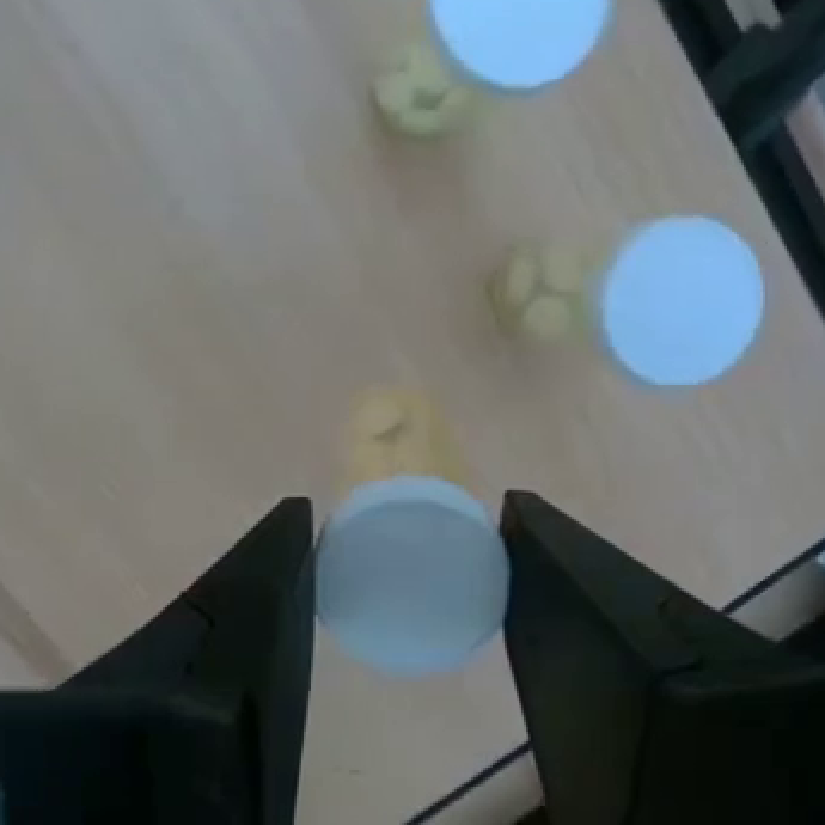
**Question:** Find the left/right offset of the yellow bottle at (412, 575) relative to the tips of the gripper. Tell me briefly.
**Answer:** About 0.1 cm to the right.

**Question:** Quick one: depth of the yellow bottle at (412, 575)? Tell me briefly.
**Answer:** Maybe 9.5 cm.

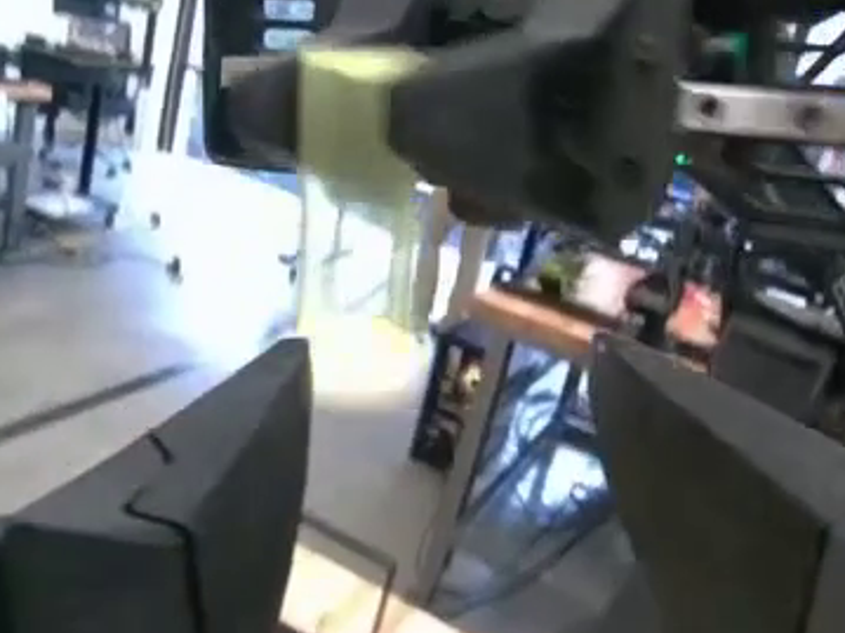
**Question:** Find the left/right offset of the bottle at (354, 125) relative to the tips of the gripper. Tell me briefly.
**Answer:** About 1.4 cm to the left.

**Question:** Quick one: depth of the bottle at (354, 125)? Tell me briefly.
**Answer:** Maybe 12.5 cm.

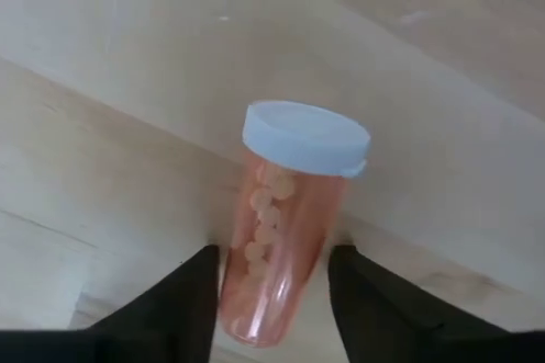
**Question:** Find the left/right offset of the pale white cap relative to the tips of the gripper. Tell me briefly.
**Answer:** About 0.4 cm to the right.

**Question:** Quick one: depth of the pale white cap? Tell me briefly.
**Answer:** Maybe 7.7 cm.

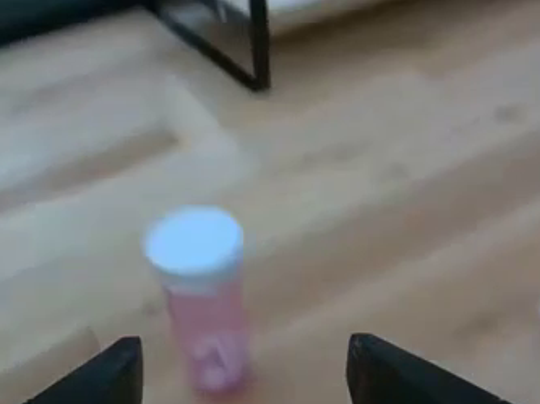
**Question:** Find the left/right offset of the upright pink medicine bottle at (200, 300) relative to the tips of the gripper. Tell me briefly.
**Answer:** About 0.9 cm to the left.

**Question:** Quick one: depth of the upright pink medicine bottle at (200, 300)? Tell me briefly.
**Answer:** Maybe 13.9 cm.

